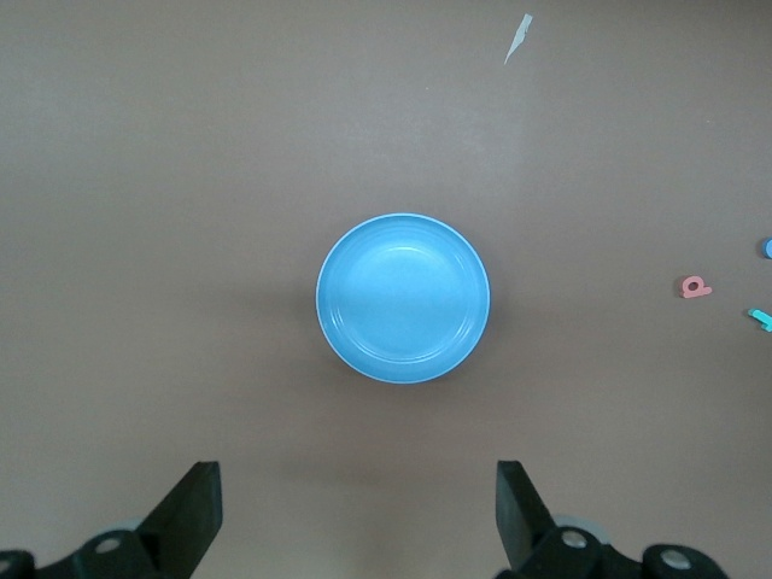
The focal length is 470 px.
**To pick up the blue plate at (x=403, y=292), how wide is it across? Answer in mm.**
196 mm

